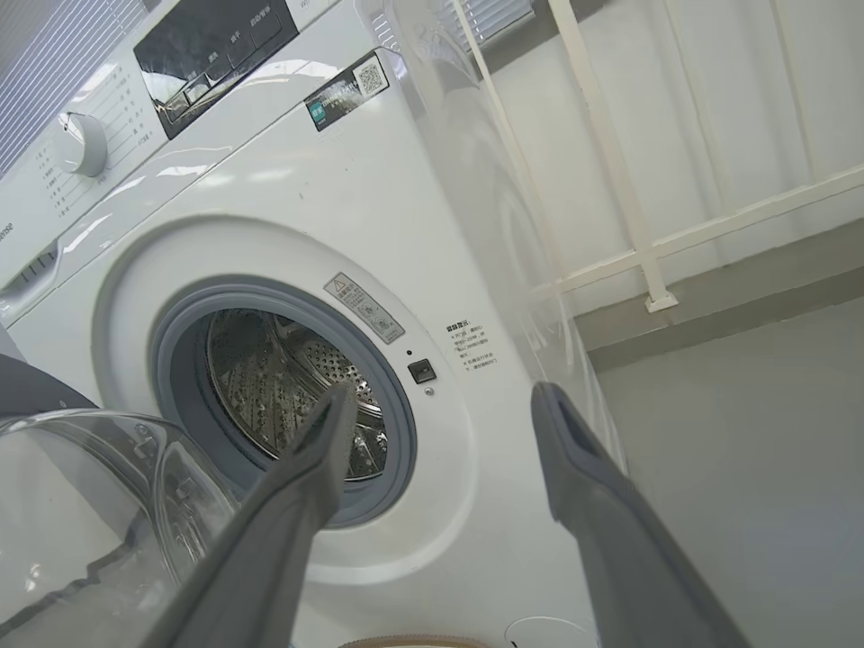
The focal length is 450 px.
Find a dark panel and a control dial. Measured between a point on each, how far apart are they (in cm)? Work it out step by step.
Dark panel: at (214, 40), depth ~ 33.9 cm
Control dial: at (81, 145), depth ~ 38.8 cm
Difference in the image plane ~ 15.6 cm
Depth difference = 38.8 - 33.9 = 4.9 cm
Total distance = sqrt(difference in the image plane**2 + depth difference**2) = sqrt(15.6**2 + 4.9**2) = 16.4 cm
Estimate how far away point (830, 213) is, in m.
0.984
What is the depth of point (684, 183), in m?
0.987
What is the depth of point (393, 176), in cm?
32.8
